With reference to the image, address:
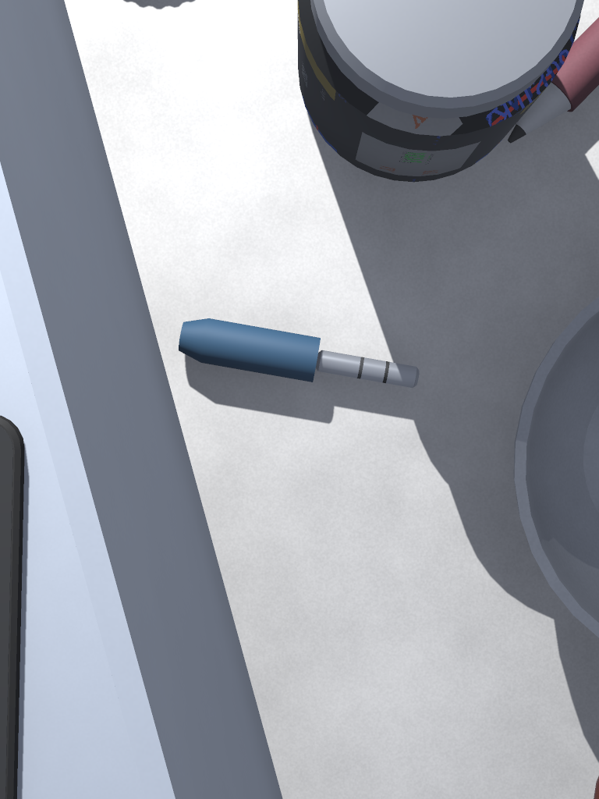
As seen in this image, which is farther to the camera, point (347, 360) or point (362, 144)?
point (347, 360)

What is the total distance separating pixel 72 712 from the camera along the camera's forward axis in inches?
14.86

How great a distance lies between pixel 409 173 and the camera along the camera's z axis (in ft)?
1.172

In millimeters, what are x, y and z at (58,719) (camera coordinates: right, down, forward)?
(-72, 95, 377)

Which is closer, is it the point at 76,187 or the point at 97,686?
the point at 76,187

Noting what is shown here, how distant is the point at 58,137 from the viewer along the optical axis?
0.284m

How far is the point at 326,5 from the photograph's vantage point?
0.919ft

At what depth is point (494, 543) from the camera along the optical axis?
0.379 metres

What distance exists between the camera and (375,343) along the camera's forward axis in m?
0.378

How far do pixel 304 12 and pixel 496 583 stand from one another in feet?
0.578

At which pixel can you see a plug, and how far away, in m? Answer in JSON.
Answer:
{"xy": [281, 353], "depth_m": 0.365}

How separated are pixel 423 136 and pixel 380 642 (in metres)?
0.156

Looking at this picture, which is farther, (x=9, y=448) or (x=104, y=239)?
(x=9, y=448)

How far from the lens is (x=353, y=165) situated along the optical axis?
1.238ft

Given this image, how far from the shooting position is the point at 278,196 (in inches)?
14.87

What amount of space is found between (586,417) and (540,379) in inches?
1.64

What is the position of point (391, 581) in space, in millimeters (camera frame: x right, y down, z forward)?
(28, 54, 380)
